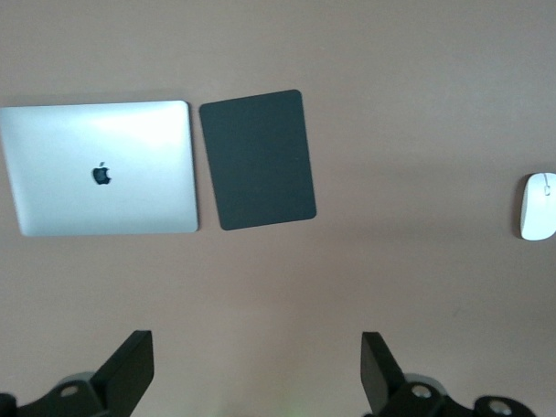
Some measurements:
What's the 3D distance pixel (390, 120) to pixel (80, 99)?
(a) 236.0 centimetres
(b) 49.1 centimetres
(c) 107.6 centimetres
Answer: (b)
Compute the depth difference, pixel (544, 412) minus pixel (390, 120).
(a) 30.2 centimetres
(b) 17.8 centimetres
(c) 10.6 centimetres
Answer: (c)
Check: pixel (68, 251) nearer than 40 centimetres to camera?
(a) Yes
(b) No
Answer: (b)
how about pixel (357, 328), is it farther than 100 centimetres from the camera
(a) Yes
(b) No
Answer: (b)
Camera-to-pixel (80, 99) range?
(a) 228.8 centimetres
(b) 56.0 centimetres
(c) 462.4 centimetres
(d) 113.2 centimetres
Answer: (b)
